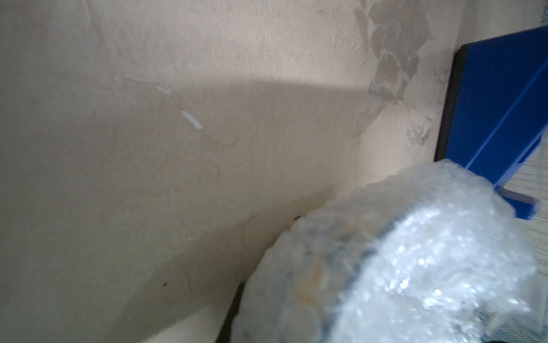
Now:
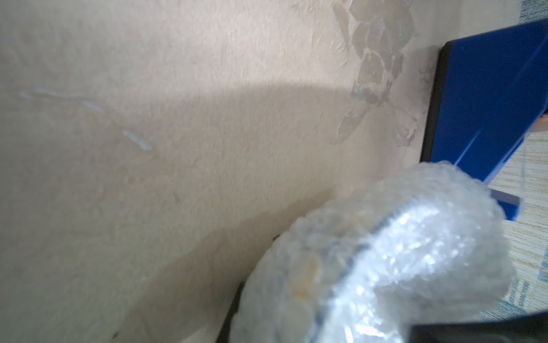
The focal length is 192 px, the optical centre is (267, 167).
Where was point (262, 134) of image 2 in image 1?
[289, 122]
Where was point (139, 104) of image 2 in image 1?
[195, 90]
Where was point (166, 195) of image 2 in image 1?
[210, 168]
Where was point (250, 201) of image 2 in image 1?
[276, 182]
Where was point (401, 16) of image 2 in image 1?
[417, 20]
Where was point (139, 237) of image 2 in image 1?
[188, 202]
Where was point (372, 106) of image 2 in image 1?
[387, 103]
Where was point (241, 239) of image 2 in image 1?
[267, 215]
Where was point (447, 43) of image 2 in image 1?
[463, 46]
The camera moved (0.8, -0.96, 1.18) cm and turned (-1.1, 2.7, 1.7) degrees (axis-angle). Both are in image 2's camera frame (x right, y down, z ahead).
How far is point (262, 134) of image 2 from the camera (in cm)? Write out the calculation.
In image 1: (289, 122)
Lens distortion: small
Corrected for the turn = (289, 122) rotated by (1.1, -2.7, -1.7) degrees = (279, 118)
Parallax in x = 279 − 262 = 17 px
Pixels from centre = 279 − 267 = 12 px
Depth = (focal length × move right − pixels from centre × move ahead) ÷ parallax = (192 × 0.8 − 12 × 1.18) ÷ 17 = (153.6 − 14.16) ÷ 17 = 139.44 ÷ 17 = 8.2 cm
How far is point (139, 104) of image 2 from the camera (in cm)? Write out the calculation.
In image 1: (195, 90)
Lens distortion: small
Corrected for the turn = (195, 90) rotated by (1.1, -2.7, -1.7) degrees = (181, 87)
Parallax in x = 181 − 139 = 42 px
Pixels from centre = 181 − 267 = -86 px
Depth = (focal length × move right − pixels from centre × move ahead) ÷ parallax = (192 × 0.8 − (-86) × 1.18) ÷ 42 = (153.6 − (-101.48)) ÷ 42 = 255.08 ÷ 42 = 6.1 cm
